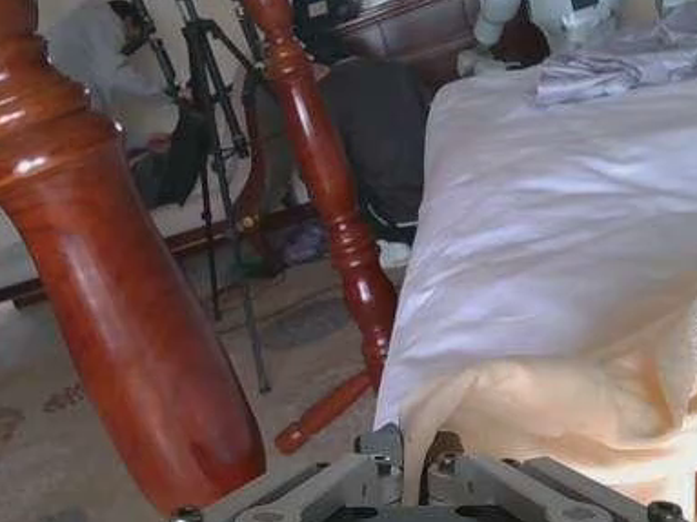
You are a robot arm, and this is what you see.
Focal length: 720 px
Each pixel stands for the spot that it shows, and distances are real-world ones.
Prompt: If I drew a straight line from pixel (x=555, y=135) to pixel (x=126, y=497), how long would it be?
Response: 134.0cm

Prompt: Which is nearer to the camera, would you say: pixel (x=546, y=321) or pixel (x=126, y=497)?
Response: Pixel (x=546, y=321)

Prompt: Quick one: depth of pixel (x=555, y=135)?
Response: 93.6cm

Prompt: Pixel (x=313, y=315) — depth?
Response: 247.2cm

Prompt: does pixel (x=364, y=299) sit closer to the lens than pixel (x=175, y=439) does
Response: No

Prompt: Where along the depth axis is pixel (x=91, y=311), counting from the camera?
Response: 45.2cm

